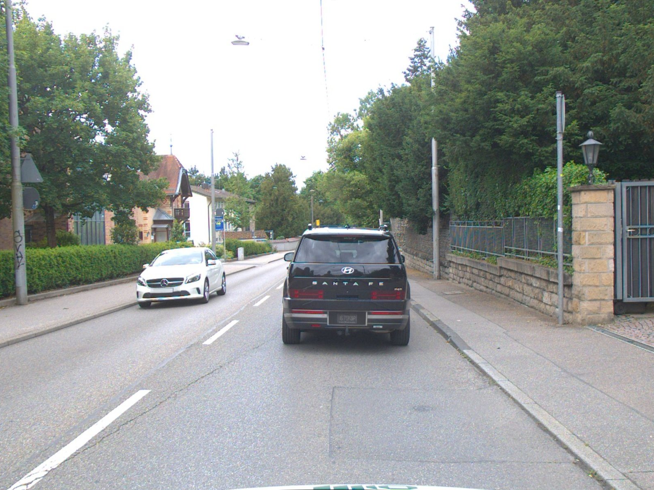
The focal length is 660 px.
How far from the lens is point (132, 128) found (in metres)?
28.5

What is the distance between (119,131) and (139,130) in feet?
3.06

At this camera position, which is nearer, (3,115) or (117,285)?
(3,115)

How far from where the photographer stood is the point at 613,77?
12.8 metres

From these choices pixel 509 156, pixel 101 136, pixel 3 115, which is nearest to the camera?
pixel 509 156

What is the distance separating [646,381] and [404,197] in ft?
58.4

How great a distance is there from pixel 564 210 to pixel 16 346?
9308 millimetres

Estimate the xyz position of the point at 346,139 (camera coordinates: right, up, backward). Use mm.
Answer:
(2076, 11014, -71995)

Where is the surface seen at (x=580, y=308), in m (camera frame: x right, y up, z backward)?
(4.02, -0.97, -10.46)

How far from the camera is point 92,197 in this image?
27.7 metres

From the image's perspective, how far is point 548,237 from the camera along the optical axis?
12262mm

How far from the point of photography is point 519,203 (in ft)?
45.0

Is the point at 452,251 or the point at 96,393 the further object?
the point at 452,251

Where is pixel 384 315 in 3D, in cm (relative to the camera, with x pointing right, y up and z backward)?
(77, -90, -883)

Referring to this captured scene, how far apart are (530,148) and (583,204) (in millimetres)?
2480

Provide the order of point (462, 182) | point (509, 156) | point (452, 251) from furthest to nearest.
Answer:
point (452, 251) > point (462, 182) > point (509, 156)

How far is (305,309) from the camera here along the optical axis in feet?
29.0

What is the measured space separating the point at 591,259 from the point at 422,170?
44.4ft

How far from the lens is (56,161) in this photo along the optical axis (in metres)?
26.1

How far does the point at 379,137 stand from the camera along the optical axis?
1154 inches

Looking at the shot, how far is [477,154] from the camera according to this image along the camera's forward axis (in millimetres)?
14019

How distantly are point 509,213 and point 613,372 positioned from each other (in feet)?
26.1

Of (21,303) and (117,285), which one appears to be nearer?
(21,303)
